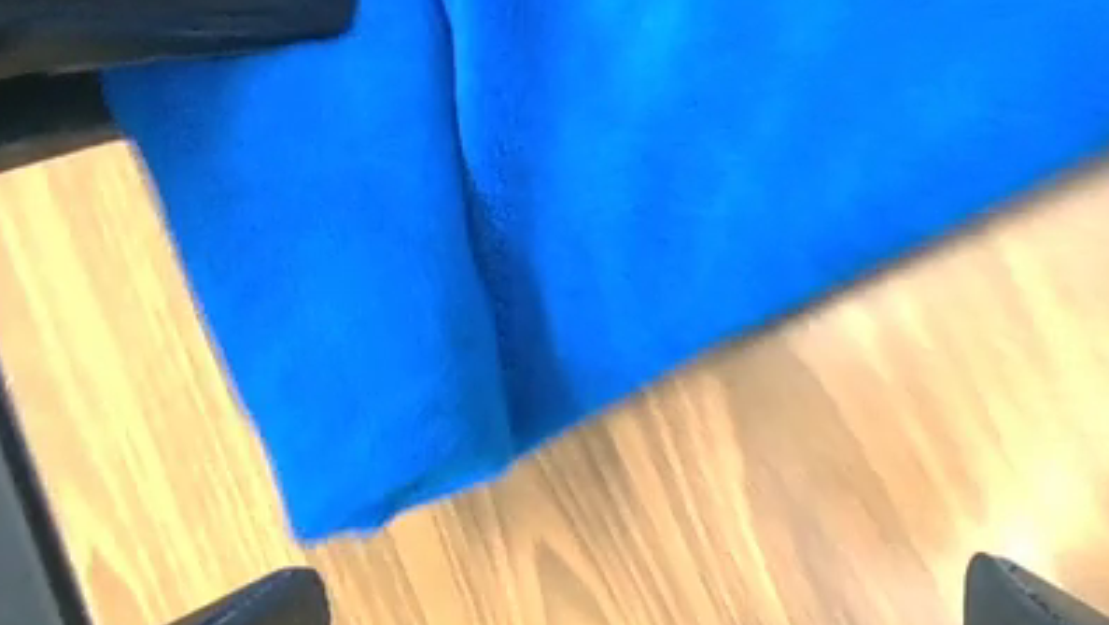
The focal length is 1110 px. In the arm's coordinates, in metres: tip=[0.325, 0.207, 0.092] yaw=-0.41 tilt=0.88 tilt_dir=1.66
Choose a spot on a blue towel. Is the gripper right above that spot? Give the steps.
Blue towel: pixel (760, 49)
Spot straight below the gripper: (836, 506)
Offset right in the image ≈ -0.011 m
Offset up in the image ≈ 0.081 m
Image right, in the arm's axes = (cos(yaw), sin(yaw)) = (cos(-0.41), sin(-0.41)) = (0.917, -0.399)
Image up, in the arm's axes = (-sin(yaw), cos(yaw)) = (0.399, 0.917)
Move = offset right × image right + offset up × image up = -0.011 × (0.917, -0.399) + 0.081 × (0.399, 0.917) = (0.022, 0.079) m
Target = tip + move = (0.325, 0.207) + (0.022, 0.079) = (0.347, 0.286) m
Distance to move = √(0.022² + 0.079²) = 0.082 m
Lined up (within 0.02 m)? 0.082 ≥ 0.02, so no
